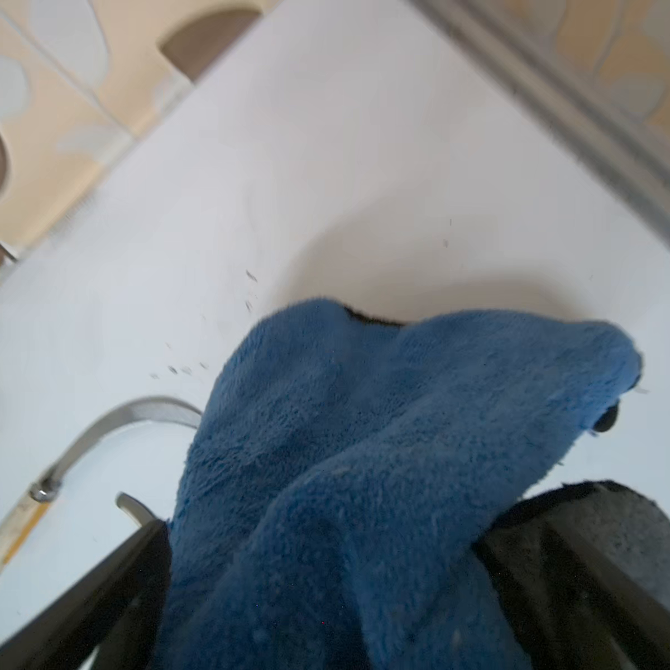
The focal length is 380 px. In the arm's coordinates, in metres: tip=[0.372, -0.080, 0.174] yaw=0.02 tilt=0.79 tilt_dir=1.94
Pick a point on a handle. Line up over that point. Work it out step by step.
Handle: at (2, 545)
Going straight down, the gripper lands at: (432, 482)
Gap right in the image ≈ -0.365 m
Gap up in the image ≈ -0.062 m
Image right, in the arm's axes = (cos(yaw), sin(yaw)) = (cos(0.02), sin(0.02)) = (1.000, 0.020)
Image up, in the arm's axes = (-sin(yaw), cos(yaw)) = (-0.020, 1.000)
Move = gap right × image right + gap up × image up = -0.365 × (1.000, 0.020) + (-0.062) × (-0.020, 1.000) = (-0.364, -0.069) m
New position = tip + move = (0.372, -0.080) + (-0.364, -0.069) = (0.008, -0.149) m
Length of the move = √((-0.364)² + (-0.069)²) = 0.370 m
Lined up before the move (within 0.02 m)? 0.370 ≥ 0.02, so no
